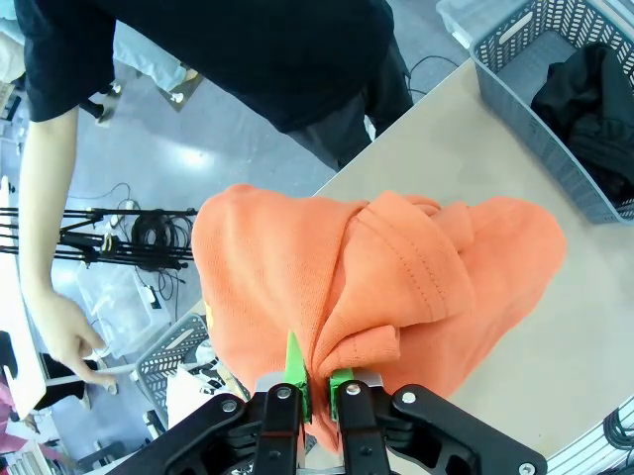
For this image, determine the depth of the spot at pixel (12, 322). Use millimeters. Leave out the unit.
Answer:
1232
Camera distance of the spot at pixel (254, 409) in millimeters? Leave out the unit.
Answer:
98
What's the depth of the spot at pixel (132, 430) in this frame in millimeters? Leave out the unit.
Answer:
2087
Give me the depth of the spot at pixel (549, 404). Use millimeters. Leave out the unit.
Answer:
418
